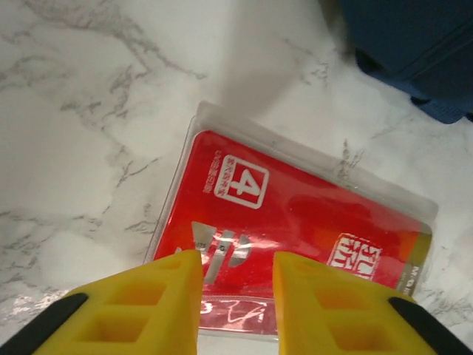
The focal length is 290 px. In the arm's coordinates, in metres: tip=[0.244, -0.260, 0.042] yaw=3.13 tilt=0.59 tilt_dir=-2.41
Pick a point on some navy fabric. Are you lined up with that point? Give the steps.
Navy fabric: pixel (414, 44)
Going straight down, the gripper lands at: (212, 242)
Offset right in the picture ≈ 0.068 m
Offset up in the picture ≈ 0.077 m
Picture right, in the arm's axes = (cos(yaw), sin(yaw)) = (cos(3.13), sin(3.13)) = (-1.000, 0.012)
Picture up, in the arm's axes = (-sin(yaw), cos(yaw)) = (-0.012, -1.000)
Move = offset right × picture right + offset up × picture up = 0.068 × (-1.000, 0.012) + 0.077 × (-0.012, -1.000) = (-0.069, -0.076) m
New position = tip + move = (0.244, -0.260) + (-0.069, -0.076) = (0.175, -0.336) m
Distance to move = √((-0.069)² + (-0.076)²) = 0.103 m
Lined up (within 0.02 m)? 0.103 ≥ 0.02, so no
